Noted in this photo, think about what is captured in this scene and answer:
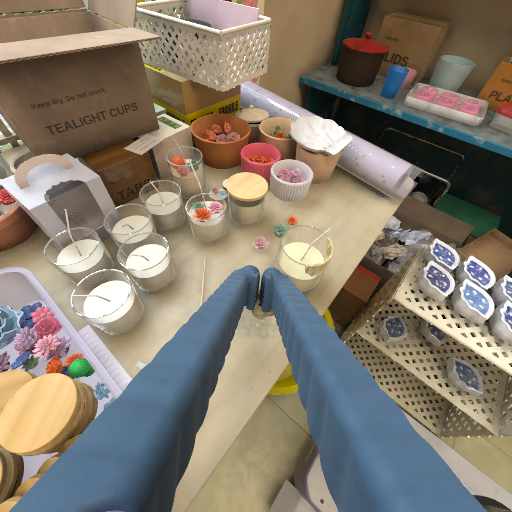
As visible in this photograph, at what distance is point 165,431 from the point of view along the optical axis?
2.53 inches

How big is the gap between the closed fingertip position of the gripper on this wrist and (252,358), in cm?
11.0

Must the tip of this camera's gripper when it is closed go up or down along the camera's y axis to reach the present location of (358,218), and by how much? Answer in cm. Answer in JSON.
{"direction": "up", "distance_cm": 11.7}

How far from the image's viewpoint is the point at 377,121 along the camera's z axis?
1.464 m

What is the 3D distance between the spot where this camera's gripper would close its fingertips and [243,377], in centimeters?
12.6

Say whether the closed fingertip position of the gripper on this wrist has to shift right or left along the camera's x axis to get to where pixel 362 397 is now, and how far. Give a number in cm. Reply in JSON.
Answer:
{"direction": "right", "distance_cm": 3.2}

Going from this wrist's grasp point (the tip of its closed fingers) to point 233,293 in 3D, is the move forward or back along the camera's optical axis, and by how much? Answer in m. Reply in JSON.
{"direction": "back", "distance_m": 0.103}

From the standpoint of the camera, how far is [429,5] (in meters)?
1.085

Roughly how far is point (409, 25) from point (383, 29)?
104mm

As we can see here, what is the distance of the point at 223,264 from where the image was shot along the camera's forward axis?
429 mm

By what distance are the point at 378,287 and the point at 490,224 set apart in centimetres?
67.9

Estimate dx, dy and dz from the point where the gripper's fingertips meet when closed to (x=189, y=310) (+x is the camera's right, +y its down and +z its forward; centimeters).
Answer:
(-10.6, 4.5, 7.4)

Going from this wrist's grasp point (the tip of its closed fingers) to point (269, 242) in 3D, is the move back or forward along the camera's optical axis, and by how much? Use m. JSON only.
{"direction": "forward", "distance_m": 0.165}

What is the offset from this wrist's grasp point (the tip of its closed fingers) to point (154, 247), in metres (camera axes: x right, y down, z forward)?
(-0.165, -0.051, 0.090)

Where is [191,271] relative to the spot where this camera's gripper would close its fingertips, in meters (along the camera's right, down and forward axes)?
(-0.113, -0.012, 0.116)

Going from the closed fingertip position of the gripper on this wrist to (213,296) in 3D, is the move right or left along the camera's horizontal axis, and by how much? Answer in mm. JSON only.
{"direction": "left", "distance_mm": 36}

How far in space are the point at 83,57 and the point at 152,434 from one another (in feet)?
1.703

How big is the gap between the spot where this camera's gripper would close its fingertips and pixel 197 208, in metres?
0.212

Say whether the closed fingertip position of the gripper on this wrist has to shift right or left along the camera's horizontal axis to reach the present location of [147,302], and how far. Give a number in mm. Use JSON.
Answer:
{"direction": "left", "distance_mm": 171}

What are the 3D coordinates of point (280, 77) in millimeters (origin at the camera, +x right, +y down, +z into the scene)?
(103, -749, 1036)
